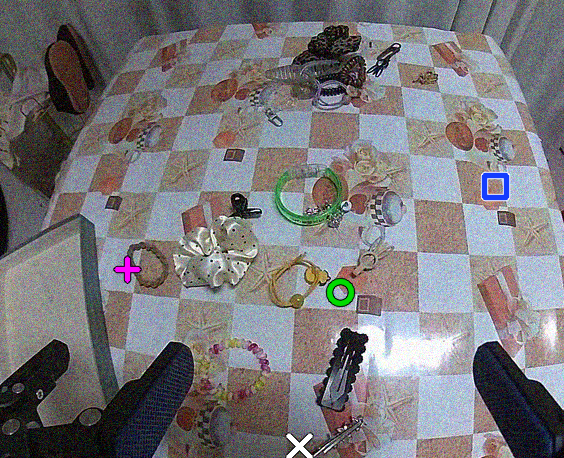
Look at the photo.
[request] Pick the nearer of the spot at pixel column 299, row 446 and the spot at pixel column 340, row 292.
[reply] The spot at pixel column 299, row 446.
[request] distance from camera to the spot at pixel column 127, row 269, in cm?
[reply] 37.4 cm.
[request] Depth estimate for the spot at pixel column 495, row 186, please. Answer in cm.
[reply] 36.0 cm.
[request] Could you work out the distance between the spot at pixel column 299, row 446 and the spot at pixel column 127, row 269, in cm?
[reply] 27.9 cm.
